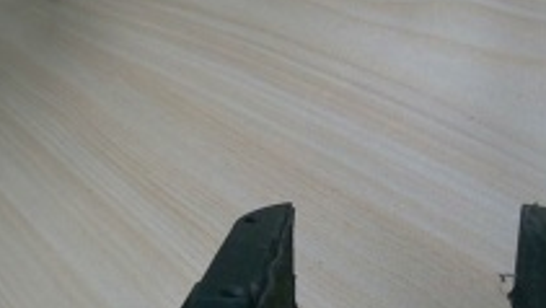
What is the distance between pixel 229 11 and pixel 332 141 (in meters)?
0.09

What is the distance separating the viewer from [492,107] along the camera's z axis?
0.17 m

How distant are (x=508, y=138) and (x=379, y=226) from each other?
0.158 feet

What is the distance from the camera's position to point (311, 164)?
197mm

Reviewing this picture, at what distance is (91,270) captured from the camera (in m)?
0.22

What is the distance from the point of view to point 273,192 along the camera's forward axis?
0.20m

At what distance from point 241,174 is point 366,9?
8.0 centimetres

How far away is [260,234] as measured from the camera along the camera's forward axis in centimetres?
9.1

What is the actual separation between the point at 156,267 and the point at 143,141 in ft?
0.20

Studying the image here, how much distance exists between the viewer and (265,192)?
0.20m

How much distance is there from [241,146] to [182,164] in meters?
0.03

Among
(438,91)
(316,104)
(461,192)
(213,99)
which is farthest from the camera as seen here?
(213,99)

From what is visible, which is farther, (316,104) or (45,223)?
(45,223)

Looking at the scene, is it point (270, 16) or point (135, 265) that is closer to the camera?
point (135, 265)

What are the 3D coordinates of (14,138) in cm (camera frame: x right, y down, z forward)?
(-12.2, -0.6, 29.2)

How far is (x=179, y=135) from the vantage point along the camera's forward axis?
0.24 m

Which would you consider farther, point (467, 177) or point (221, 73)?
point (221, 73)

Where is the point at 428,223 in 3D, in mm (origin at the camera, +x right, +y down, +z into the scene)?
(47, 21, 164)

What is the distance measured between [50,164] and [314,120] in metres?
0.13

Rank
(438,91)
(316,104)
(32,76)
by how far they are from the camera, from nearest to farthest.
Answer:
1. (438,91)
2. (316,104)
3. (32,76)

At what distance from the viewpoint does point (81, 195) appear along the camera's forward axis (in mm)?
248

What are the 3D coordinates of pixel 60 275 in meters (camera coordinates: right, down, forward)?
(-0.082, 0.048, 0.230)

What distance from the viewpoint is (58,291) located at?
226 millimetres
